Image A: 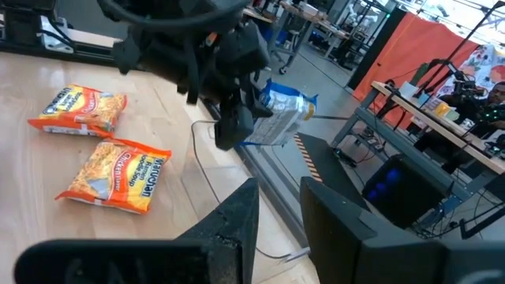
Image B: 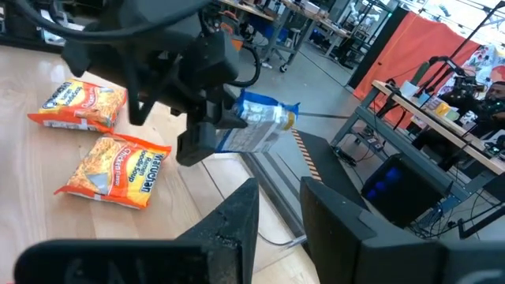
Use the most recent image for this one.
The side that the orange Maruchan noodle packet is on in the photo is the left.
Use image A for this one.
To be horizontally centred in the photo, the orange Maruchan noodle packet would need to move right.
